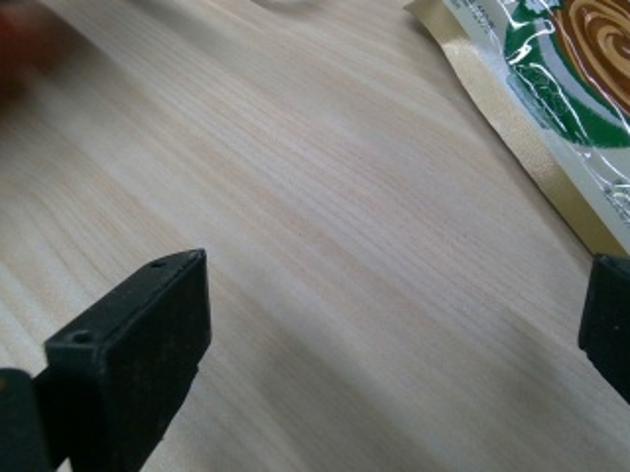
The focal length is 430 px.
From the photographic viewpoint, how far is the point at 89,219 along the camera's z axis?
5.49 inches

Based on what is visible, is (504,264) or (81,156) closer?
(504,264)

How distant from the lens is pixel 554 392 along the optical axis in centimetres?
10.1

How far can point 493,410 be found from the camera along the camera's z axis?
102mm

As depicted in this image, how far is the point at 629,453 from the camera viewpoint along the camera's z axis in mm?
94

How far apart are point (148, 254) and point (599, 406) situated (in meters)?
0.13

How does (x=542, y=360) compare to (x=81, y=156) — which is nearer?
(x=542, y=360)

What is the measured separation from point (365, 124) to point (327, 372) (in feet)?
0.26

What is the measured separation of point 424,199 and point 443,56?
59mm

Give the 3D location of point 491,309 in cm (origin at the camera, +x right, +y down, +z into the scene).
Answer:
(4.7, 2.0, 11.1)

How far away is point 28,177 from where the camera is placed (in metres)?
0.15

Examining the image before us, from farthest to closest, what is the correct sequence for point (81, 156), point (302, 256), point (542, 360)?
1. point (81, 156)
2. point (302, 256)
3. point (542, 360)

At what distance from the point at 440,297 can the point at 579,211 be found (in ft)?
0.16

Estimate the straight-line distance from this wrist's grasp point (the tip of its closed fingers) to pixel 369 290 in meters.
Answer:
0.01

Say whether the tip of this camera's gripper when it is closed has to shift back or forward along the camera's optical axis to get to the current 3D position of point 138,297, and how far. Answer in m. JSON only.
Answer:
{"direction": "back", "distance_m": 0.041}

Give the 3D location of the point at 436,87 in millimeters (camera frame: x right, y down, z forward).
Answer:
(42, -51, 144)

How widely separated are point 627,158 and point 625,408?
0.226 feet

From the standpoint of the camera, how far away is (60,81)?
0.17 meters

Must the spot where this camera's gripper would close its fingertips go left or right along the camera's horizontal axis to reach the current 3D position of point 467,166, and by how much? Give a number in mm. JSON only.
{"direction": "right", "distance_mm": 29}

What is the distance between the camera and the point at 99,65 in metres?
0.17

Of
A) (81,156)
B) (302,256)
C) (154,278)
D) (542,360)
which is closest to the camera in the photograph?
(154,278)

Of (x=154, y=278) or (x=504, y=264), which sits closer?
(x=154, y=278)

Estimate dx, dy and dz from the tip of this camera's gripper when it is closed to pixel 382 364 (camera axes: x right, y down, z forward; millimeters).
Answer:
(-1, 27, -2)

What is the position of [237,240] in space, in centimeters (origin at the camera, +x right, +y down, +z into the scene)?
(-2.3, 0.1, 13.0)

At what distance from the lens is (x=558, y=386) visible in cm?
10.2

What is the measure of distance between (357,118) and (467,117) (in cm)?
3.7

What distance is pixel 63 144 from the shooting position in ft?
0.50
